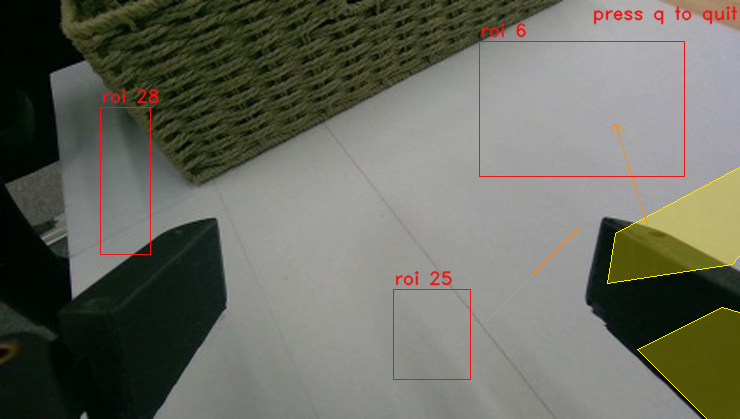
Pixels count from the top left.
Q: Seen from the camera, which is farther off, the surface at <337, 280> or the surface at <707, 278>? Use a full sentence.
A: For the surface at <337, 280> versus the surface at <707, 278>, the deeper object is the surface at <337, 280>.
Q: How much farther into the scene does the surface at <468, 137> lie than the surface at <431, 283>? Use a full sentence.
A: Relative to the camera, the surface at <468, 137> is deeper than the surface at <431, 283> by 57 millimeters.
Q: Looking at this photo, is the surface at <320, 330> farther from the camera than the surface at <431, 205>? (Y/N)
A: N
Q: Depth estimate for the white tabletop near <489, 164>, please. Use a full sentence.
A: From the viewpoint of this photo, the white tabletop near <489, 164> is 249 millimeters away.
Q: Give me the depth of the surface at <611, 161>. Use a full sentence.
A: The surface at <611, 161> has a depth from the camera of 237 millimeters.
